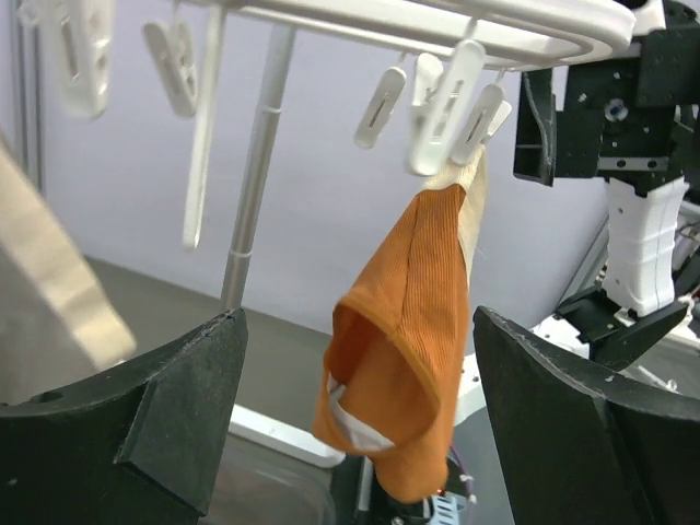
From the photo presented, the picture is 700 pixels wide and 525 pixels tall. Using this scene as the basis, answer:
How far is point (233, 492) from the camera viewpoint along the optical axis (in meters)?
0.48

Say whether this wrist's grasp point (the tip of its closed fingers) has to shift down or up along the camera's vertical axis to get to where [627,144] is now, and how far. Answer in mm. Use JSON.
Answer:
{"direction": "up", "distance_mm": 107}

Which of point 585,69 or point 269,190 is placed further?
point 269,190

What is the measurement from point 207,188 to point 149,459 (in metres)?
0.75

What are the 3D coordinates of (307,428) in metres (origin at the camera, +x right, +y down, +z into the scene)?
(-0.067, 0.232, 0.599)

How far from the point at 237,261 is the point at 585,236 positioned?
606 millimetres

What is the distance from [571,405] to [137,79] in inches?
32.70

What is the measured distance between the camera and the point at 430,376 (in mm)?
253

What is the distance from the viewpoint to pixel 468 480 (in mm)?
593

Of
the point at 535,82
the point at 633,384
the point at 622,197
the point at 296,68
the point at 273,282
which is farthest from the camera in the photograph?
the point at 273,282

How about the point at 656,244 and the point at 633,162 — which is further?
the point at 656,244

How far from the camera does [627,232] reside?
0.46 meters

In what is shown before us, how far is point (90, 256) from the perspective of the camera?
0.81 m

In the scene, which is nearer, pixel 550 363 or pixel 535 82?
pixel 550 363

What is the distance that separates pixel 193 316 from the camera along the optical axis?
2.434 feet

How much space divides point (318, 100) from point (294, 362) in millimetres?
435

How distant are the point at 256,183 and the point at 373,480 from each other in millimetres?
397

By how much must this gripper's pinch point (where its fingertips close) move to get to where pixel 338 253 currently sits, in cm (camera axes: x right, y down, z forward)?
(-3.3, -3.8, 65.5)

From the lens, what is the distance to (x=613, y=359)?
51.9 cm

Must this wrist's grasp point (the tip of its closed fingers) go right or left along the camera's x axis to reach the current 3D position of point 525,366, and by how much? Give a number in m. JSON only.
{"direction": "right", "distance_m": 0.040}

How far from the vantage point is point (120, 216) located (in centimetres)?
82.2

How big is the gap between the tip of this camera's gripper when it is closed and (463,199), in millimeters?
148

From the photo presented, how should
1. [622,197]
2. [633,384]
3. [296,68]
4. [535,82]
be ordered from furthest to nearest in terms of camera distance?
[296,68] → [622,197] → [535,82] → [633,384]

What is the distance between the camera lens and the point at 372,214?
767 millimetres

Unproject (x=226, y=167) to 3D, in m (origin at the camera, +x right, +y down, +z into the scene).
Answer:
(-0.230, -0.170, 0.762)

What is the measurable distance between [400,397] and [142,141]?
70.4 centimetres

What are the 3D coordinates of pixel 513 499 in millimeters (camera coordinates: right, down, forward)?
(41, 62, 111)
